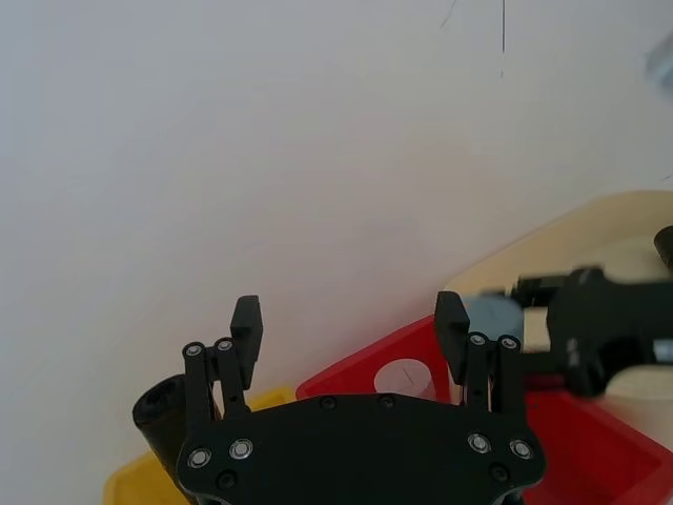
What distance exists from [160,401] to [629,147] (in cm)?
61.3

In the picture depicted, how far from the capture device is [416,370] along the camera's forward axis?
0.358m

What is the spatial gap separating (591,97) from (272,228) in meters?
0.399

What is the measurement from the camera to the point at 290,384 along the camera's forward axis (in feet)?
1.451

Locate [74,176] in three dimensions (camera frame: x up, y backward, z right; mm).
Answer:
(57, -298, -190)

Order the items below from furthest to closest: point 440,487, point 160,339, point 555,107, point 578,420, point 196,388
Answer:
point 555,107 > point 160,339 > point 578,420 > point 196,388 > point 440,487

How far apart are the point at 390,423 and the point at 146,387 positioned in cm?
33.7

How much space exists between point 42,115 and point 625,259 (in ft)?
2.144

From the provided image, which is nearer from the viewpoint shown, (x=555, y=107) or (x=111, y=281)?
(x=111, y=281)

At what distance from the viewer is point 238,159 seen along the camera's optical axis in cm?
33.9

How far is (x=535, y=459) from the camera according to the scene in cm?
10.1

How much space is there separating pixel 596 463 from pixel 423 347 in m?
0.182

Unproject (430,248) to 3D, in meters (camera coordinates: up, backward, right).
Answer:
(0.006, -0.465, 0.107)

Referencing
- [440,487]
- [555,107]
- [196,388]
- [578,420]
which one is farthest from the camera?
[555,107]

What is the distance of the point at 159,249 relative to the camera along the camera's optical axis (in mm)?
343

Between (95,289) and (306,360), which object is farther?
(306,360)

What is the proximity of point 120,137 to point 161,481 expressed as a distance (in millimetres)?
302

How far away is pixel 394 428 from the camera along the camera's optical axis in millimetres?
109

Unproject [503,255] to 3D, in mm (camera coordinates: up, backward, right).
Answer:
(-1, -512, 208)

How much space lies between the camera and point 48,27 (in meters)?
0.262

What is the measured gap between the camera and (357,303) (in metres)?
0.450

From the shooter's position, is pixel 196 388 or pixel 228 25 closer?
pixel 196 388

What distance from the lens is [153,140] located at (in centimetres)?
30.9
